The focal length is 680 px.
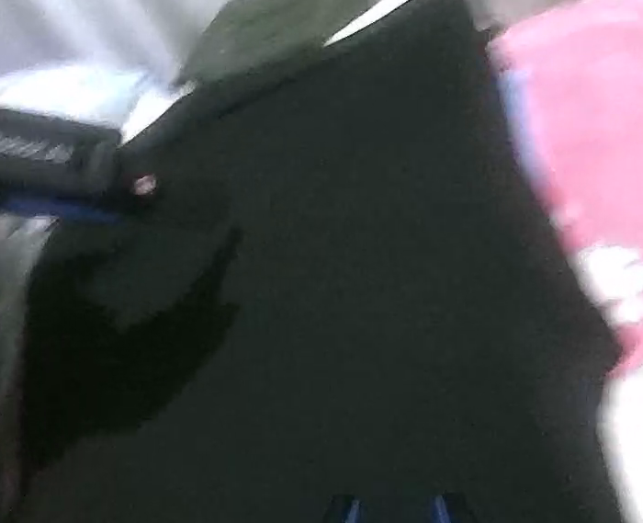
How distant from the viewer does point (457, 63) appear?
0.245 metres

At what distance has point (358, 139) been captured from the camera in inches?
9.91

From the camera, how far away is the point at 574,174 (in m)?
0.262

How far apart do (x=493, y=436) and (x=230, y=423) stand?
85 millimetres

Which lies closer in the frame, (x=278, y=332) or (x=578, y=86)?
(x=278, y=332)

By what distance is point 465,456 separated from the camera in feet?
0.548

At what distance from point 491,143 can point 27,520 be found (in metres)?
0.213

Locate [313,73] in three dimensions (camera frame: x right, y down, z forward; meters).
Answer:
(-0.005, -0.083, 0.294)

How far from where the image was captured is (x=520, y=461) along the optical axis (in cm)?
15.8

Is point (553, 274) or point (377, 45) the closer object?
point (553, 274)

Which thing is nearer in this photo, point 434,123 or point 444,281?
point 444,281

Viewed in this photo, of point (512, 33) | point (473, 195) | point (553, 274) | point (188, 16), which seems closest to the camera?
point (553, 274)

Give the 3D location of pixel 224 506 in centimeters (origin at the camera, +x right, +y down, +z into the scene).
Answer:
(-3.0, 7.2, 19.4)

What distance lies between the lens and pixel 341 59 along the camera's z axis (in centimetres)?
29.0

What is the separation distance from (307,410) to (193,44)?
3.911 ft

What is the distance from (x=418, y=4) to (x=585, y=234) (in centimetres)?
12.5

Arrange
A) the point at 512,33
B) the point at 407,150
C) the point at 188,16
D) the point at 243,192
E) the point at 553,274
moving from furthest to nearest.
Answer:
the point at 188,16
the point at 512,33
the point at 243,192
the point at 407,150
the point at 553,274

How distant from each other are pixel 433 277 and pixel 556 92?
0.505ft

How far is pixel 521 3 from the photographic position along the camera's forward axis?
1.152 metres

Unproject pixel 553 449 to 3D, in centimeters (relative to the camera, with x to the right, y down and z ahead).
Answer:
(5.6, 4.5, 15.5)

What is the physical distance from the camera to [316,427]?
0.193 metres

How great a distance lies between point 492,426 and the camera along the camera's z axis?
16.7cm

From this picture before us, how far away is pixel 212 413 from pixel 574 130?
0.190 m
